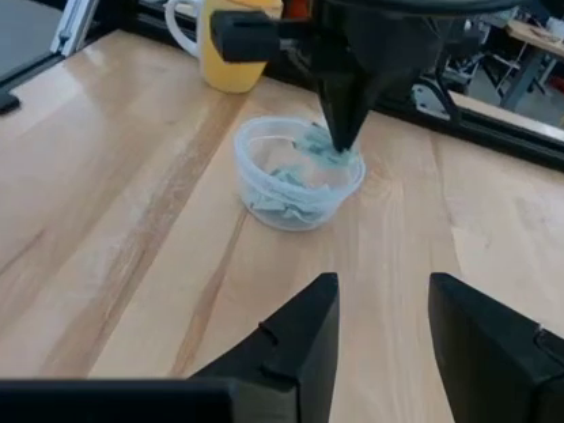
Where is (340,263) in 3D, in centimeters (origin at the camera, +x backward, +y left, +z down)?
(-33.9, -4.7, 4.0)

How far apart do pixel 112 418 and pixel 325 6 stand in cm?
26.7

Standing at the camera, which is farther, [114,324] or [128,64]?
[128,64]

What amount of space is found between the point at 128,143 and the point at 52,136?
0.06 m

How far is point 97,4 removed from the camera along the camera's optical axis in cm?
52.5

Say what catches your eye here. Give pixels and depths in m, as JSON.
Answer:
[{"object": "orange cup", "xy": [231, 74], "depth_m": 0.498}]

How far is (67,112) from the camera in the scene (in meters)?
0.41

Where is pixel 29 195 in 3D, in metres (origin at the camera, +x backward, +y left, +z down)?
(-0.326, 0.172, -0.011)

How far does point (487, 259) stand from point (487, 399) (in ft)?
1.16

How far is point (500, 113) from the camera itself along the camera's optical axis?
681mm

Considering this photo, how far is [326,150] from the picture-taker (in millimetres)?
349

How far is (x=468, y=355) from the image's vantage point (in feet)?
0.25

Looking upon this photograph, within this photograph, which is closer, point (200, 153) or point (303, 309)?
point (303, 309)

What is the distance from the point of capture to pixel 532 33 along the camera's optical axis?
1866 millimetres

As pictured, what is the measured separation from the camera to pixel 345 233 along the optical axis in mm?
368

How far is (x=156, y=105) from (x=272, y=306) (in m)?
0.26

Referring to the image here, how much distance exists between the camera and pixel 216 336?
0.879 ft

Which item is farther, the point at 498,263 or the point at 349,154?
the point at 498,263
